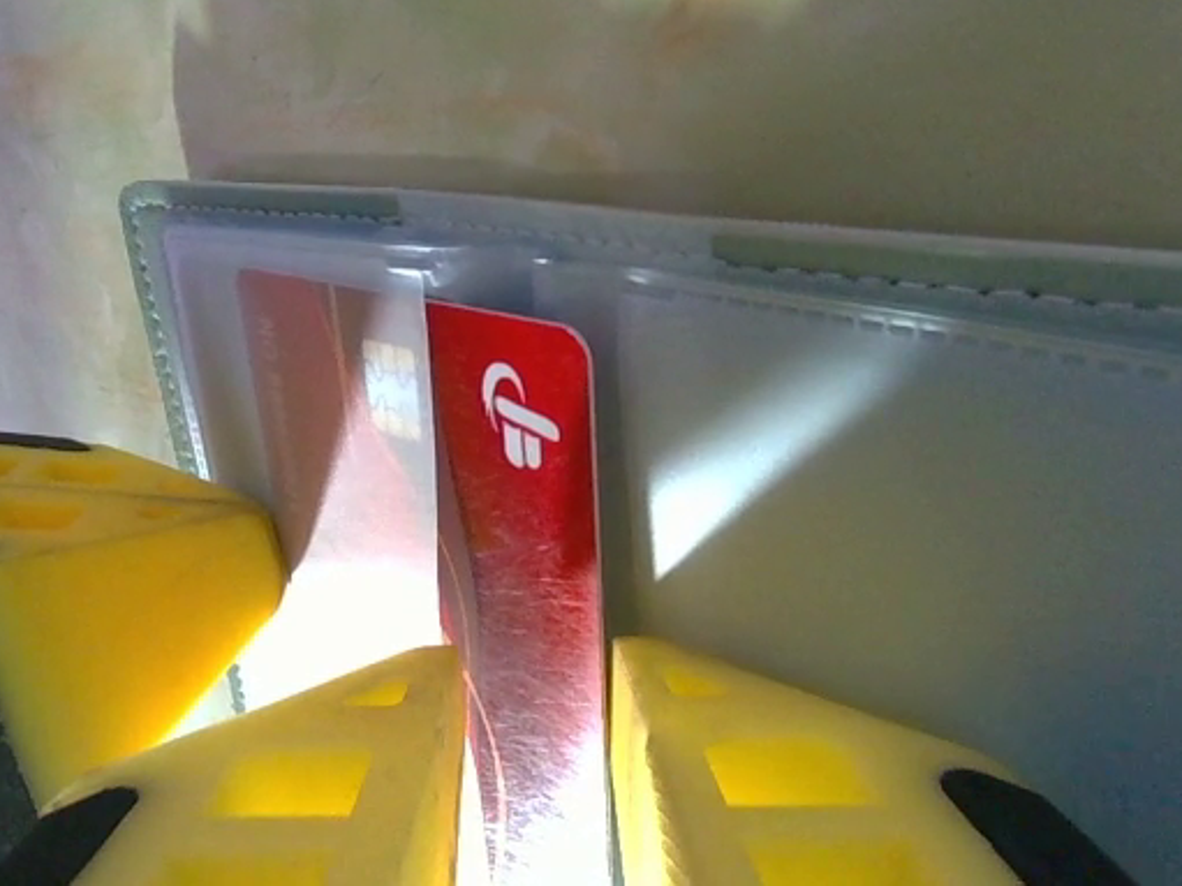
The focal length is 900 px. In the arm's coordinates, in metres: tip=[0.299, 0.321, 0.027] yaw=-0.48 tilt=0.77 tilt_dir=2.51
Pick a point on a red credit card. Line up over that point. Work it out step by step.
Red credit card: pixel (510, 378)
Where the gripper would land: (556, 670)
Offset right in the picture: about -0.005 m
Offset up in the picture: about 0.033 m
Picture right, in the arm's axes = (cos(yaw), sin(yaw)) = (cos(-0.48), sin(-0.48)) = (0.887, -0.462)
Picture up, in the arm's axes = (-sin(yaw), cos(yaw)) = (0.462, 0.887)
Move = offset right * picture right + offset up * picture up = -0.005 * (0.887, -0.462) + 0.033 * (0.462, 0.887) = (0.011, 0.032) m
Target = tip + move = (0.299, 0.321) + (0.011, 0.032) = (0.310, 0.353) m
Length of the move = sqrt(0.011^2 + 0.032^2) = 0.034 m
Lined up to begin with (within 0.02 m)? 0.034 >= 0.02, so no
